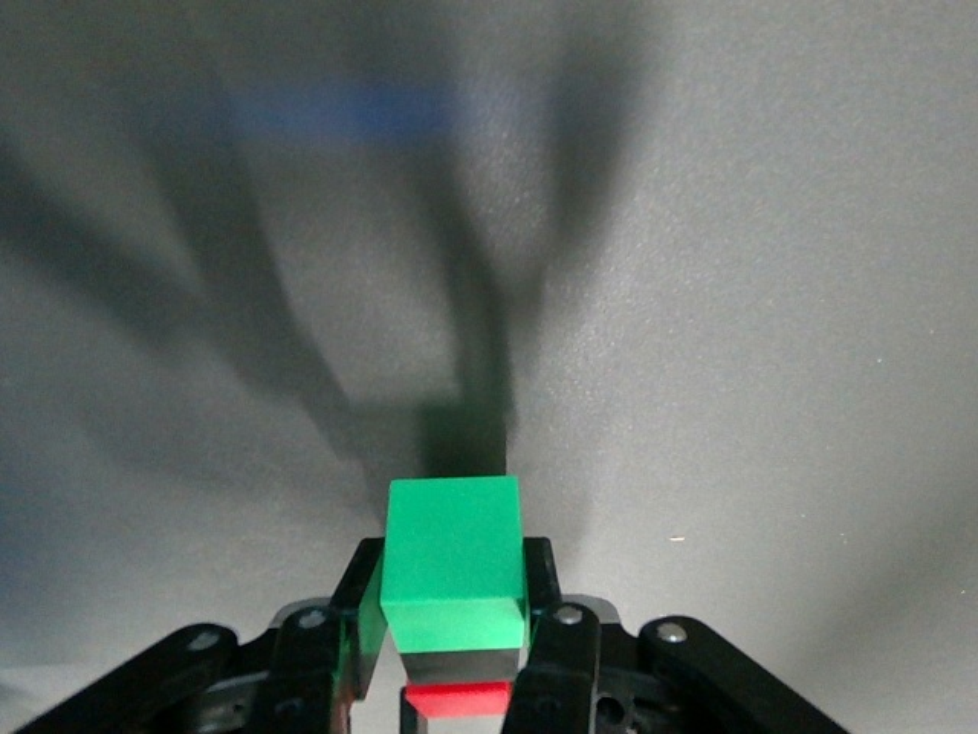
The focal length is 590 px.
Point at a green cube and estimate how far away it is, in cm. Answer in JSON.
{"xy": [453, 584], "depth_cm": 13.2}
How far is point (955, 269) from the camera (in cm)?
13.8
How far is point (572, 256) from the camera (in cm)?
13.1
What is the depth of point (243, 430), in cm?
16.6
